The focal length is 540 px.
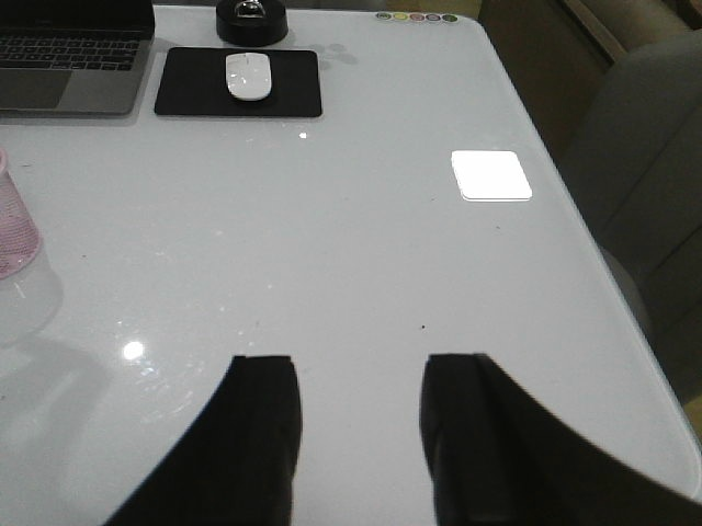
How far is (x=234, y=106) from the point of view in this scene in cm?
69.0

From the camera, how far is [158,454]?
40.0 cm

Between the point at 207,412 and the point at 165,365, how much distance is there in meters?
0.384

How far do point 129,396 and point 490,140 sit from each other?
0.505 m

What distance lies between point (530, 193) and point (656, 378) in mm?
239

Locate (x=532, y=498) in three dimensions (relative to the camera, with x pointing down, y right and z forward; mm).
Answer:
(33, 25, 73)

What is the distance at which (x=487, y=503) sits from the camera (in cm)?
7.6

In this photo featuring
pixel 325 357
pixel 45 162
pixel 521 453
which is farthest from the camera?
pixel 45 162

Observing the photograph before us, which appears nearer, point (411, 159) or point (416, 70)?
point (411, 159)

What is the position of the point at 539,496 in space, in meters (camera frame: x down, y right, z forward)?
(0.032, 0.025, 0.072)

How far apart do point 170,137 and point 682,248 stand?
0.756m

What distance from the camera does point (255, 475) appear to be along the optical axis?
0.246 feet

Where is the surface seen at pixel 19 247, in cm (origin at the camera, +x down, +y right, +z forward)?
(-0.3, -29.5, 48.9)

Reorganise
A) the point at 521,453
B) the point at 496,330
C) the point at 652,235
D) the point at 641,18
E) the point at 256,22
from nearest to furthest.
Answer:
the point at 521,453 < the point at 496,330 < the point at 256,22 < the point at 652,235 < the point at 641,18

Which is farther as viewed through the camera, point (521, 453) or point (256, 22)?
point (256, 22)

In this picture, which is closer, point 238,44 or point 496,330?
point 496,330

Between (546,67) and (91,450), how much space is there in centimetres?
132.1

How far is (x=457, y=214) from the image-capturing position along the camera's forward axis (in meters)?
0.591

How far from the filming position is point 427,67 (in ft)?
2.601

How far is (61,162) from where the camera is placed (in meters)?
0.598

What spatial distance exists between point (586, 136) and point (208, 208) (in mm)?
680

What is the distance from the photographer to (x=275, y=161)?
0.627 metres

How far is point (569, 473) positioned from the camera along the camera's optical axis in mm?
71
